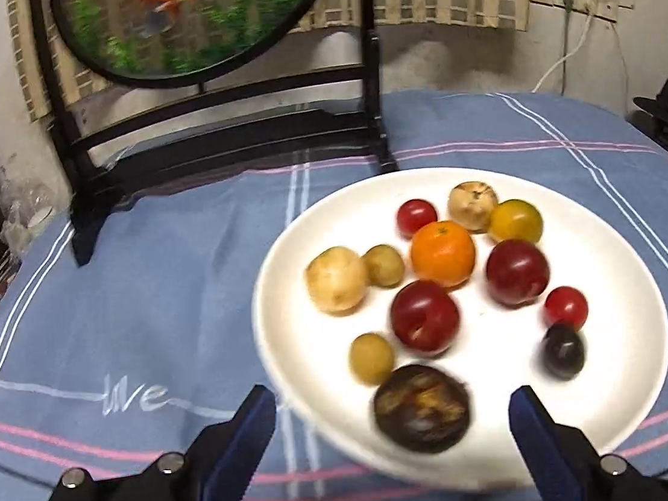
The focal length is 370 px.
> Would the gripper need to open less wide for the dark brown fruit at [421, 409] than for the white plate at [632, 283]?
yes
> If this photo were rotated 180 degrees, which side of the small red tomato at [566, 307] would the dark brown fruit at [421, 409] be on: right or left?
right
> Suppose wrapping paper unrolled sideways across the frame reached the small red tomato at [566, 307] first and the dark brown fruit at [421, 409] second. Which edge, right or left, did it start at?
right
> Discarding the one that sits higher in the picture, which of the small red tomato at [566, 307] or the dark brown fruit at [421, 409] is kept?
the dark brown fruit
